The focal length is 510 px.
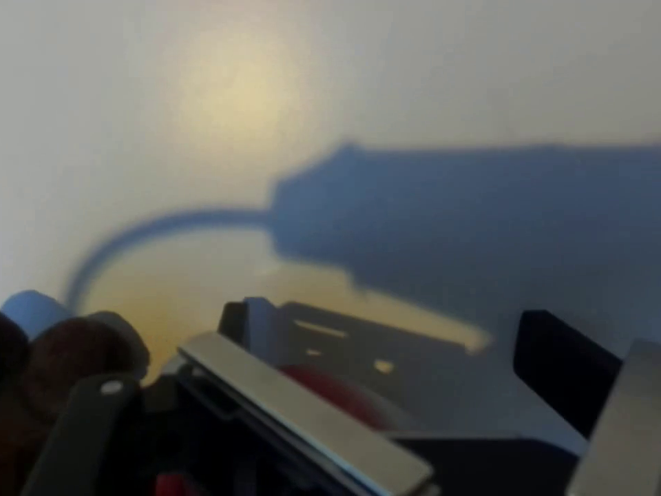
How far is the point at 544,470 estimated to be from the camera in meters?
0.089

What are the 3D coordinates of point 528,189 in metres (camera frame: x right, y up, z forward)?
(0.055, 0.016, 0.146)

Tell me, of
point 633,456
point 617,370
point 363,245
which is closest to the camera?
point 633,456

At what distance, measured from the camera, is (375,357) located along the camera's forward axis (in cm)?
16.1

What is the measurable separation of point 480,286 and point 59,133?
13.7cm

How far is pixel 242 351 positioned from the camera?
0.357 ft

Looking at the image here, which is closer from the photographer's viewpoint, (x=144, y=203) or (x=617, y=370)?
(x=617, y=370)

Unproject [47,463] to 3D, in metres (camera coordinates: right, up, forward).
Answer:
(-0.045, -0.034, 0.077)

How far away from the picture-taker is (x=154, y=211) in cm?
15.5

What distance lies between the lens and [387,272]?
0.154 meters

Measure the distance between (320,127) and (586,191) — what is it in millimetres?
75

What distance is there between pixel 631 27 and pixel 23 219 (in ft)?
0.605

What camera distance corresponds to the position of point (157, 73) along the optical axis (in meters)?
0.146

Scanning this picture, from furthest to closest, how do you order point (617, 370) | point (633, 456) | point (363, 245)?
point (363, 245)
point (617, 370)
point (633, 456)

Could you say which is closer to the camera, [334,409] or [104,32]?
[334,409]

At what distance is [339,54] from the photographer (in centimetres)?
14.1

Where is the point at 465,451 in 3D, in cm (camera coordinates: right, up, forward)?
(2.4, -3.6, 9.2)

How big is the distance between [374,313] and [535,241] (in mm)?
50

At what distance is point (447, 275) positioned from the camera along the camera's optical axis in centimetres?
15.3

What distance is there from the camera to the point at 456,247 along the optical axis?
0.151 metres

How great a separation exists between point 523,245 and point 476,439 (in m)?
0.070

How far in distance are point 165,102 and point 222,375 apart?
87mm

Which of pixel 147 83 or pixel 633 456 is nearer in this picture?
pixel 633 456
